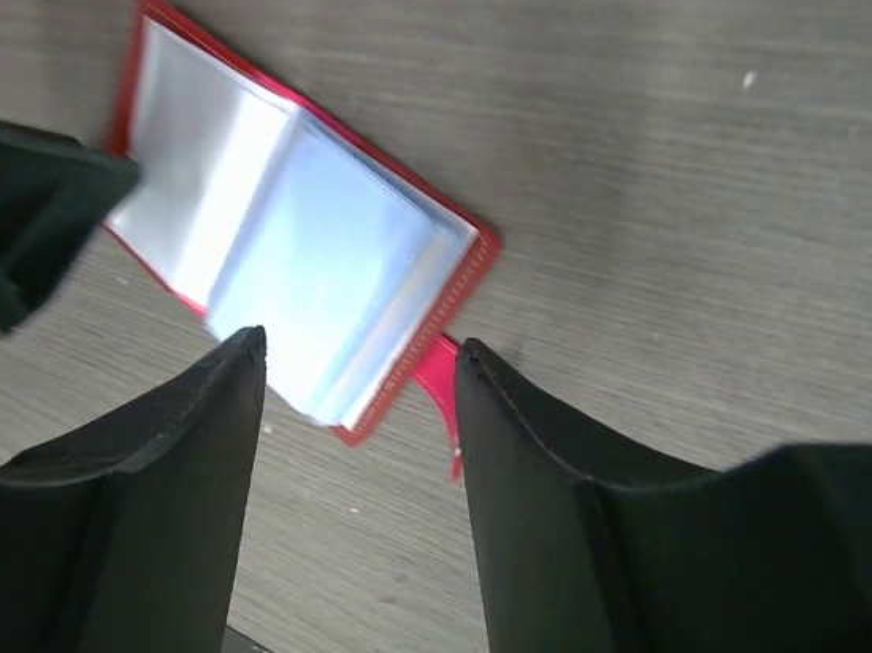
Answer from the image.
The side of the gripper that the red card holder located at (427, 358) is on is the right.
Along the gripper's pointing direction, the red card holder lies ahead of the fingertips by 3.4cm.
